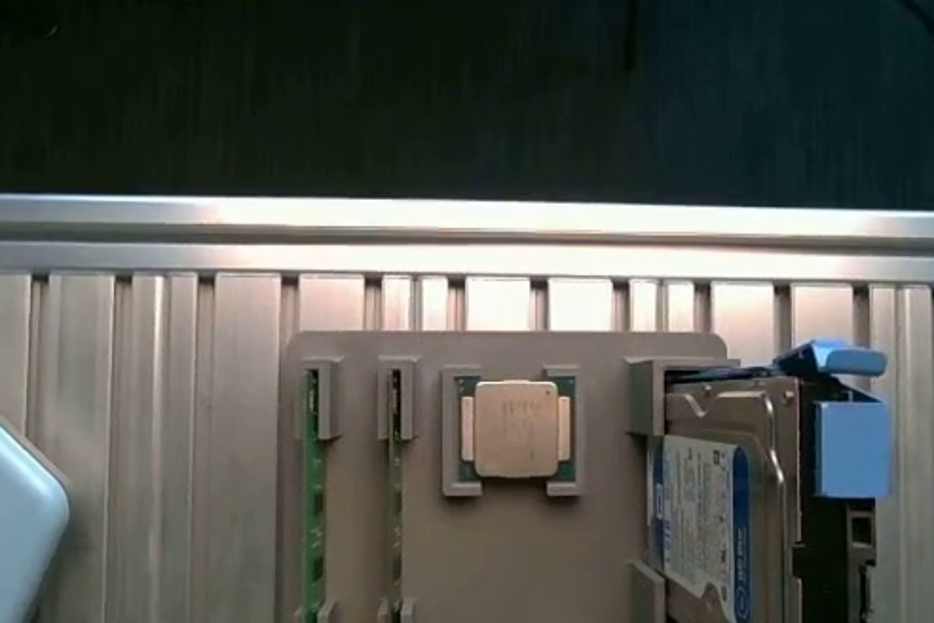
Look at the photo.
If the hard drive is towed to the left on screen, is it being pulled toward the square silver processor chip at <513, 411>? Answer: yes
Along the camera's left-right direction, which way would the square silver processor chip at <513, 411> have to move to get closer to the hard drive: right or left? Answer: right
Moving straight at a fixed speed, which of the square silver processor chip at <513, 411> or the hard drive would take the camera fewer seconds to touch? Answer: the hard drive
